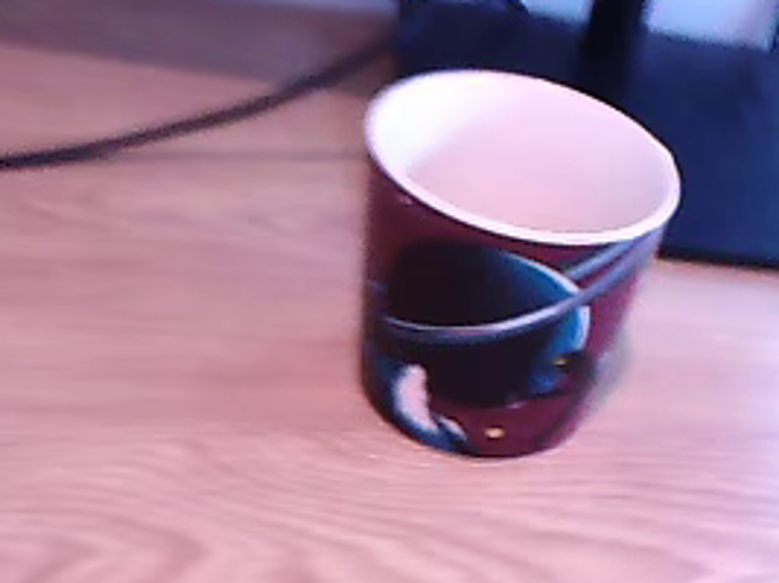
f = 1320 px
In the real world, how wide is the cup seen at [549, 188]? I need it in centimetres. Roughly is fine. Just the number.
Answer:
7
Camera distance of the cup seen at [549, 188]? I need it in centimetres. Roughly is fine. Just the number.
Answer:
39
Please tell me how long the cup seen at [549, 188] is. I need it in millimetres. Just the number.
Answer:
107
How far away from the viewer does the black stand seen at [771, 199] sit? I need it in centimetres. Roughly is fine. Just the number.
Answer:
51
